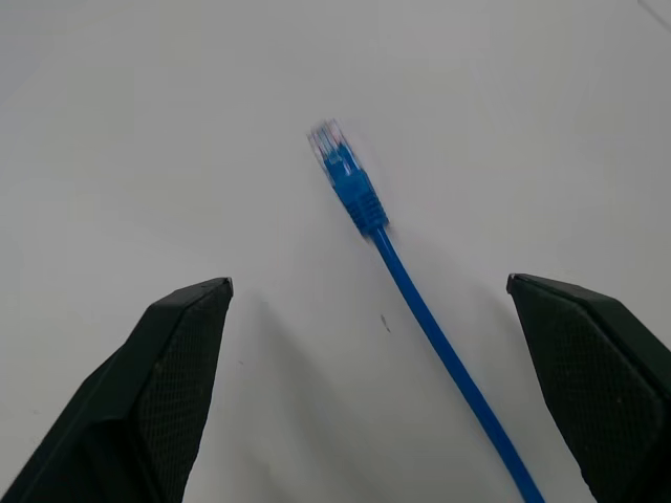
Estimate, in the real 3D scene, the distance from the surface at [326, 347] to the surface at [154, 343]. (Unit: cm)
Approx. 6.7cm
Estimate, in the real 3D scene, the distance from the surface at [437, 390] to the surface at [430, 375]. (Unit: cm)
Approx. 0.5cm
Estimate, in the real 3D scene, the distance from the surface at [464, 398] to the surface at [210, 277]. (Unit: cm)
Approx. 8.6cm
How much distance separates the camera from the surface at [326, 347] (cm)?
Approx. 12.7cm
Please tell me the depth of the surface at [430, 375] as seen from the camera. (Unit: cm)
Approx. 12.5cm
